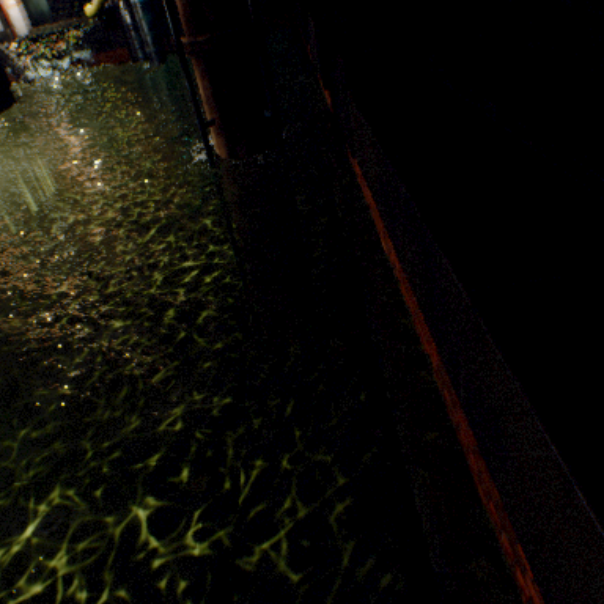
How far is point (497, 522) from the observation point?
2.41 metres

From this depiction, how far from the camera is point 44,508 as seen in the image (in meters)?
7.95

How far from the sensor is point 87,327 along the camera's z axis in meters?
12.1

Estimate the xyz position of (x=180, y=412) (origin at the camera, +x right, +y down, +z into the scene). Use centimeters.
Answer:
(-230, 209, 939)

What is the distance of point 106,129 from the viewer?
22.0 m

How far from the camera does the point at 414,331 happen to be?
3.80 meters

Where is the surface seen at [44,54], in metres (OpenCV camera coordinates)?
(-10.74, -10.33, 20.80)

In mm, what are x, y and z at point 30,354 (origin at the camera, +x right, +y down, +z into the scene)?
(-6198, 1203, 11321)

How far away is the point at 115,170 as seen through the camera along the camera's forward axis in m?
21.4

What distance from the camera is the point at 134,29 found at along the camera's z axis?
62.4 ft

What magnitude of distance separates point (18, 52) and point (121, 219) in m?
9.21

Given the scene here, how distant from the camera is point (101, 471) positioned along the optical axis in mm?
8336

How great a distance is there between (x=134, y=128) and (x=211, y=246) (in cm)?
1044

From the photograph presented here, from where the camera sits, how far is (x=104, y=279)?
14.1 metres

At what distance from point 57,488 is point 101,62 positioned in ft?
60.0
